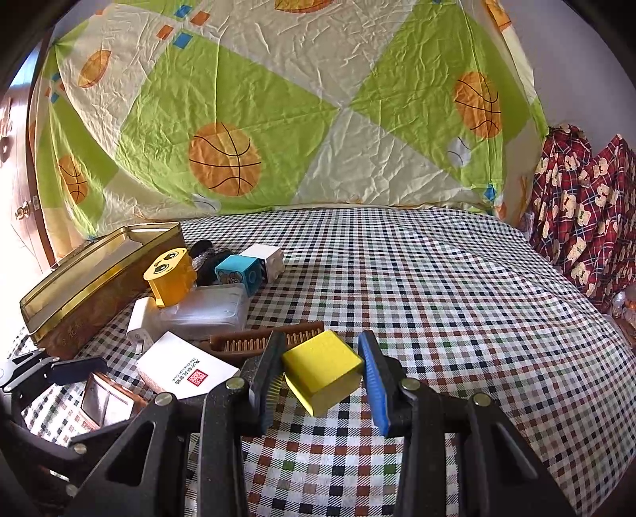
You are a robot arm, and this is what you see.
Query: In this image, which is closer: the point at (463, 321) or the point at (428, 95)?
[a] the point at (463, 321)
[b] the point at (428, 95)
Result: a
Query: What's the as-the-crow-flies distance from the point at (310, 248) to the point at (463, 321)?
[a] 0.22 m
[b] 0.12 m
Result: a
Query: Give the depth of the point at (227, 273) relative to the camera.
[a] 0.05 m
[b] 0.24 m
[c] 0.11 m
Result: b
Query: Are the camera and the point at (222, 241) separated by more than 0.9 m?
[a] Yes
[b] No
Result: b
Query: The point at (428, 95) to the point at (227, 273), how far?
[a] 0.25 m
[b] 0.48 m
Result: b
Query: How far would I have to move to get from the point at (403, 411) to the point at (485, 190) in a straight line?
[a] 0.30 m
[b] 0.55 m
[c] 1.00 m
[d] 0.17 m
Result: b
